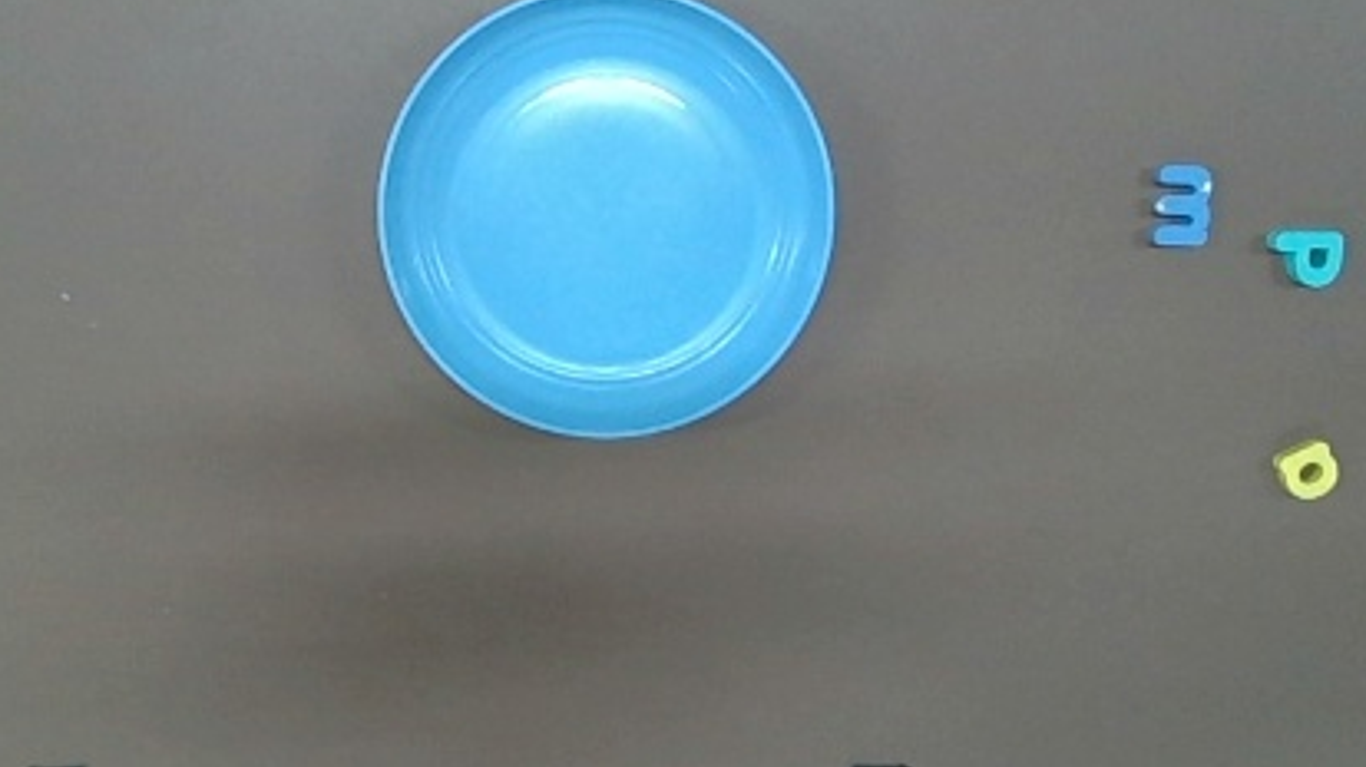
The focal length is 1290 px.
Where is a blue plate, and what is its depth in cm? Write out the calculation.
Pixel: (606, 173)
Opposite edges: (382, 209), (831, 209)
Size in pixels = 831 - 382 = 449 px
Real size ≈ 19.5 cm
Depth = focal length × real size / size in pixels = 1290 × 19.5 / 449 = 56.0 cm
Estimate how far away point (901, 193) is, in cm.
57.7
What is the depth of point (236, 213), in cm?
57.9
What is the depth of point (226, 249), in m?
0.58
